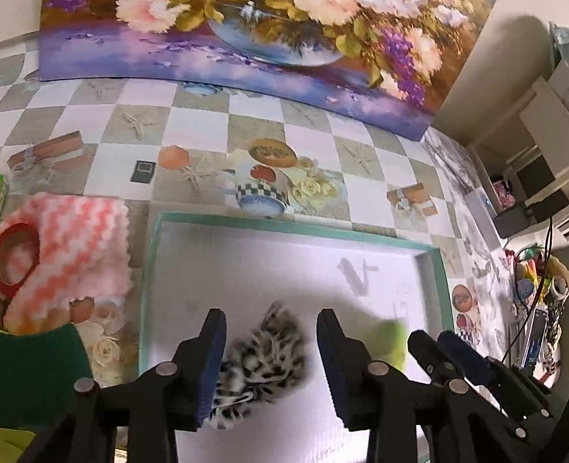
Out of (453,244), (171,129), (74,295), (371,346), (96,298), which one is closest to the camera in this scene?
(74,295)

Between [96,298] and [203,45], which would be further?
[203,45]

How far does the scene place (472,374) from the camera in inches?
5.45

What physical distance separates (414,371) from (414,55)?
408mm

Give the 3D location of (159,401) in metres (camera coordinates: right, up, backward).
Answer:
(-0.033, -0.045, -0.059)

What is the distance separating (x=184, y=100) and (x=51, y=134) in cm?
16.2

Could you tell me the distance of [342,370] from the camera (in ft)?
0.265

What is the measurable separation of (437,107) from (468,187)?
0.171 meters

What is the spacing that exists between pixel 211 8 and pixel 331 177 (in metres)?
0.247

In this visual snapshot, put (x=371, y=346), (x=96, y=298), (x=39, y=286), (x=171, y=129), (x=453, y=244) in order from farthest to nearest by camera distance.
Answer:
(x=453, y=244) → (x=171, y=129) → (x=371, y=346) → (x=96, y=298) → (x=39, y=286)

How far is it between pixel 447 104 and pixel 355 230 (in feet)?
1.364

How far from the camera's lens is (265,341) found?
20.7 centimetres

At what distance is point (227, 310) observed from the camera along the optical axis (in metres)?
0.207

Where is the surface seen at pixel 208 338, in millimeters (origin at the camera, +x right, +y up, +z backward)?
(-28, -39, -93)

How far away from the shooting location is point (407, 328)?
26.4cm

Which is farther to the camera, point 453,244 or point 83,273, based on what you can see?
point 453,244

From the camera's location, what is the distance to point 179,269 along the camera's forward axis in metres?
0.206

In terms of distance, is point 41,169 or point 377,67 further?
point 377,67

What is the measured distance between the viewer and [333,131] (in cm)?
35.0

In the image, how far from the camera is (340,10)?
0.846ft

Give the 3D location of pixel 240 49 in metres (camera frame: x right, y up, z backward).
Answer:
(-0.050, 0.222, -0.283)

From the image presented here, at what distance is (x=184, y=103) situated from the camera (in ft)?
0.933

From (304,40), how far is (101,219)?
0.986 feet
